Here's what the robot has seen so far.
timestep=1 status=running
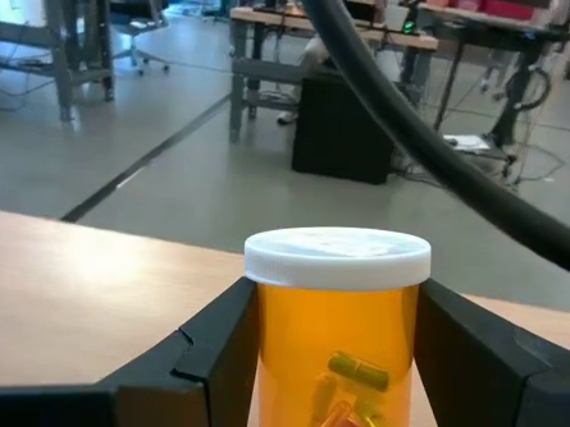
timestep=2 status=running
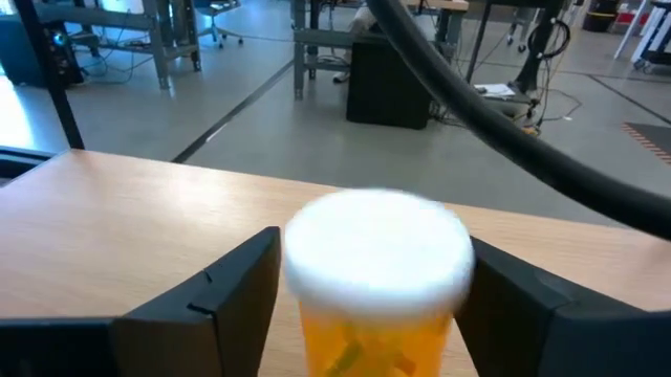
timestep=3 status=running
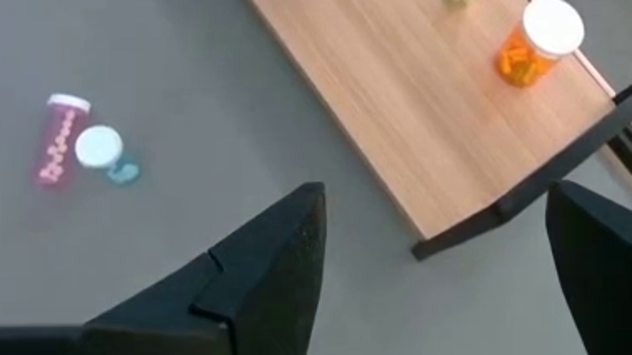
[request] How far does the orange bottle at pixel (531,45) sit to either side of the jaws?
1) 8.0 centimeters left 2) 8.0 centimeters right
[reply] 2
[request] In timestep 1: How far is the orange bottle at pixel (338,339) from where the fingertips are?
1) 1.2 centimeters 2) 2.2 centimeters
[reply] 2
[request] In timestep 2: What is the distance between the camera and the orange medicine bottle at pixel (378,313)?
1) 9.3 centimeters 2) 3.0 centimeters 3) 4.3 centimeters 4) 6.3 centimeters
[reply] 4
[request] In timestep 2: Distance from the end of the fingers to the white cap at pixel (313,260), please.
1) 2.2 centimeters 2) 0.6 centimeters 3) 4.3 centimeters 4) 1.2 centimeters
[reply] 3
